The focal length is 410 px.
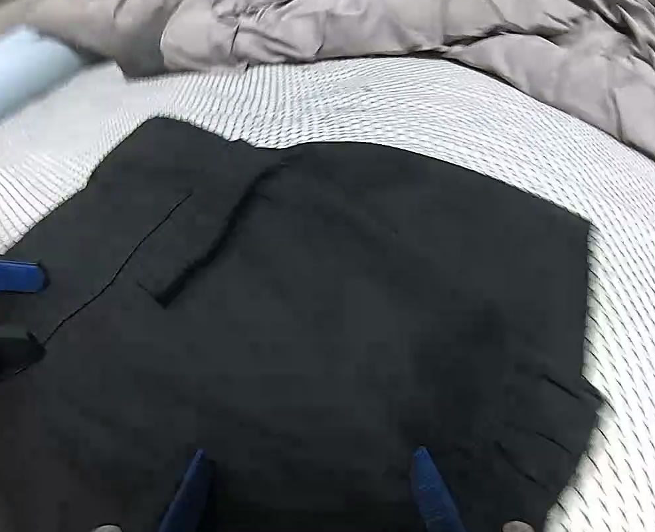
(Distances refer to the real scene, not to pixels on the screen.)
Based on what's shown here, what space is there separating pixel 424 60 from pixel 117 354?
0.525m

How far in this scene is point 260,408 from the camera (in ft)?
0.467

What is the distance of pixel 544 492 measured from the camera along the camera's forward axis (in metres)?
0.116

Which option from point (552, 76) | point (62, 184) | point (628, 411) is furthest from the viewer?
point (552, 76)

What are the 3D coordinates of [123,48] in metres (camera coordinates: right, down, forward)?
(-0.347, -0.409, 0.589)

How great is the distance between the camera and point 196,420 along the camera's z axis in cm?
13.9

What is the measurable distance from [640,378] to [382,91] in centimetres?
36.1

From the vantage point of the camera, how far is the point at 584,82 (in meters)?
0.414

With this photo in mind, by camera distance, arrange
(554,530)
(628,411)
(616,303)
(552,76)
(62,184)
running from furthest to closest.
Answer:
(552,76), (62,184), (616,303), (628,411), (554,530)

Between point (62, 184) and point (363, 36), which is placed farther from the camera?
point (363, 36)

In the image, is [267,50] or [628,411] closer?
[628,411]

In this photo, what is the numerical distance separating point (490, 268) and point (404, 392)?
0.082 metres

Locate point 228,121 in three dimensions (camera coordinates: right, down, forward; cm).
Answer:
(-9.0, -14.0, 36.2)

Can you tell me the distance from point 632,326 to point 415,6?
50.6 centimetres

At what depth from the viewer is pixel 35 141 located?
42.5 centimetres

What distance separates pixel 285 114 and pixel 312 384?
0.953ft

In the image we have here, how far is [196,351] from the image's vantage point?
0.160 m

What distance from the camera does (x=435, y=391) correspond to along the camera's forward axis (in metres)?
0.145

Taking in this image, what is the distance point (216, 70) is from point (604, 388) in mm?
572

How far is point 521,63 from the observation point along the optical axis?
1.512 ft

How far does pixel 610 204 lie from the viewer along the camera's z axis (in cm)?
26.3

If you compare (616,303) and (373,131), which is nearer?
(616,303)

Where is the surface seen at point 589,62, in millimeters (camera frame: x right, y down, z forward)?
(347, -292, 412)
